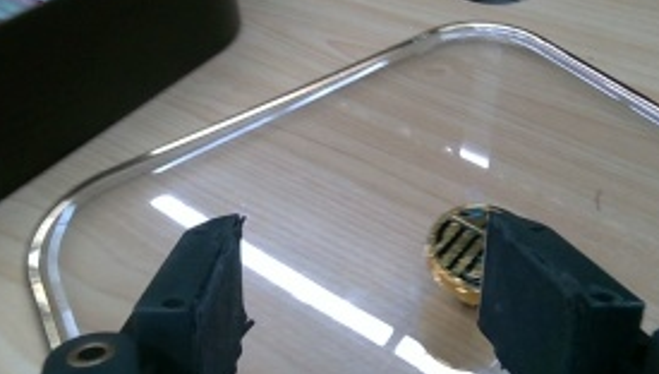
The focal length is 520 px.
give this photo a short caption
robot gripper over a clear glass lid
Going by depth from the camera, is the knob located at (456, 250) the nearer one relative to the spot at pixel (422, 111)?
Yes
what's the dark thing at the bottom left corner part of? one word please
gripper
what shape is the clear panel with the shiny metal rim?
it looks like a rectangle or square with rounded corners.
